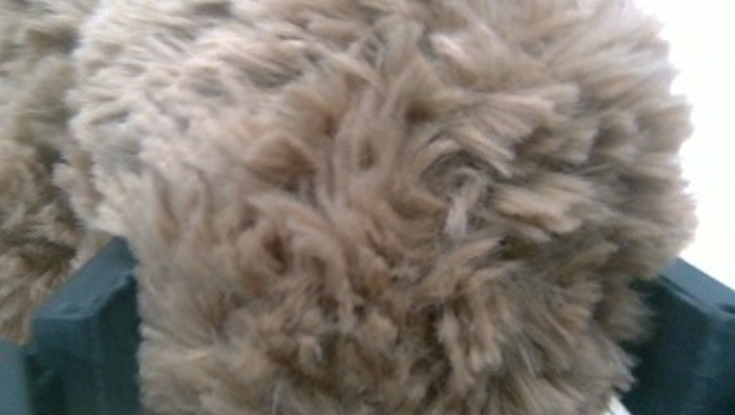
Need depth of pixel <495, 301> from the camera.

~7.4 centimetres

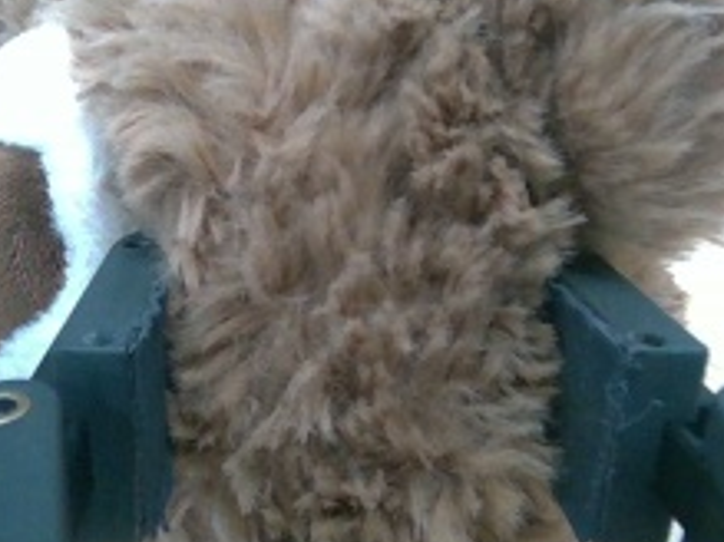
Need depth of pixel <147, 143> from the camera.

~8.2 centimetres

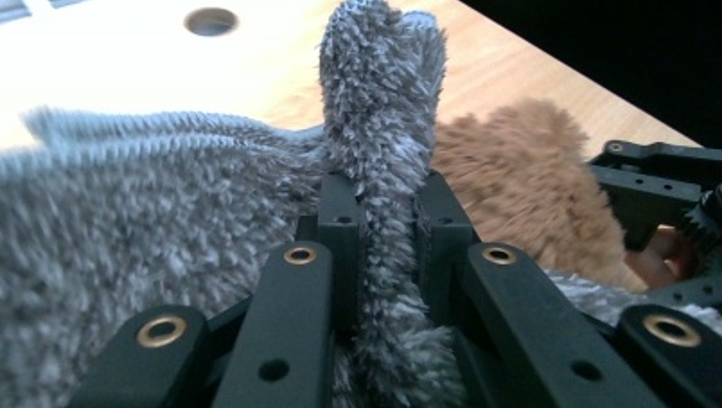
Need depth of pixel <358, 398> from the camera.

~8.6 centimetres

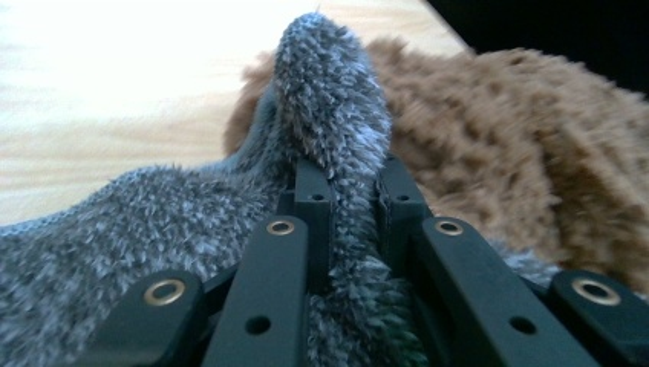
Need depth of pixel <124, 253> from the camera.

~9.9 centimetres

